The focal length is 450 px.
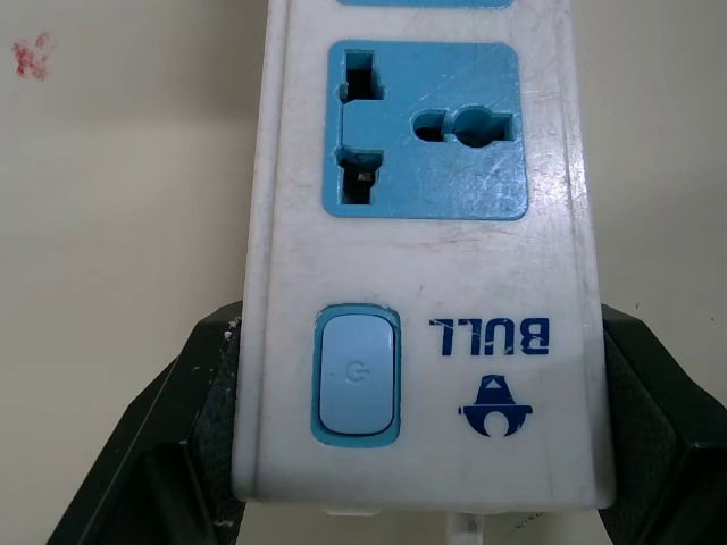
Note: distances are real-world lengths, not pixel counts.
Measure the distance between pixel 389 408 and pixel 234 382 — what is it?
0.98 inches

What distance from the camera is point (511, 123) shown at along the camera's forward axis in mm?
80

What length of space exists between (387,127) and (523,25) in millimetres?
34

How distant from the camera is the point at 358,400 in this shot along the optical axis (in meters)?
0.070

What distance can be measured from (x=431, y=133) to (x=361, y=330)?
39 millimetres

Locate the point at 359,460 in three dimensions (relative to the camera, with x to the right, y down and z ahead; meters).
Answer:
(-0.001, 0.029, 0.069)

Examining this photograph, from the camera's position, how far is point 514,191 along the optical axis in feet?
0.252

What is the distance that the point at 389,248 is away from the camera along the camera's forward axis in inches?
2.91

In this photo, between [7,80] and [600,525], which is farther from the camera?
[7,80]

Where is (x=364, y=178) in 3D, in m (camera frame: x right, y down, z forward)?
(0.000, -0.017, 0.082)

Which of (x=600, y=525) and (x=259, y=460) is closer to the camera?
(x=259, y=460)

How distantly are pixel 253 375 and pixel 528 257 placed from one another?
1.91 inches

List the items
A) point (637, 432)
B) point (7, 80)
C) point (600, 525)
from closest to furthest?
point (637, 432), point (600, 525), point (7, 80)

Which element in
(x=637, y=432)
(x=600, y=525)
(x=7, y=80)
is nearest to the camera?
(x=637, y=432)

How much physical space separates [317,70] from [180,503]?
0.245ft

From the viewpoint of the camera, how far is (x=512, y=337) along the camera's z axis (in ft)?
0.233

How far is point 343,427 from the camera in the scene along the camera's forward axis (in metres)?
0.069

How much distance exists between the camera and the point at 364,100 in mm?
80

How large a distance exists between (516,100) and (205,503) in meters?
0.084

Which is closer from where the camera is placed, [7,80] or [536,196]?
[536,196]

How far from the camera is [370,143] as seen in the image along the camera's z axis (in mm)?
78

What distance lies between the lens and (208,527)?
6.6 centimetres

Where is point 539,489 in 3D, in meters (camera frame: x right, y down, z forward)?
(0.026, 0.032, 0.067)
